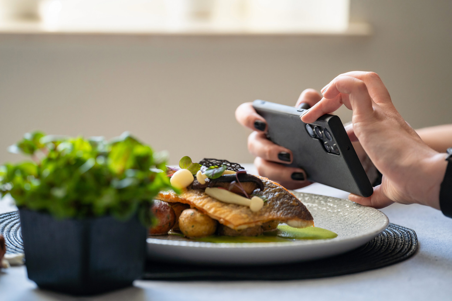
What is the true 3D distance from the ceramic plate @ (275,252) to the fish fillet @ (243,213), in centimeters? A rough figure will do.
9
The black planter @ (82,252) and the plated food @ (231,205): distance, in centimeters? A rough figure will do.
19
Roughly how far is the black smartphone @ (317,146) from the woven placemat @ (319,268) in the actual scene, in centimeters? A rough figure will do.
23
Estimate the camera's range to the black planter. I need it in centimeters. A rough figure will do.
46
What is the distance between the surface at (63,231) and the surface at (73,175), measured point to point, in centimeters? A rough figure will do.
4
What's the distance between the surface at (312,246) and the surface at (357,94), in centimeters? A rough figure will do.
21
Tell me the distance from the camera to the fish fillet. I need it in centimeters. A rough figure will do.
60
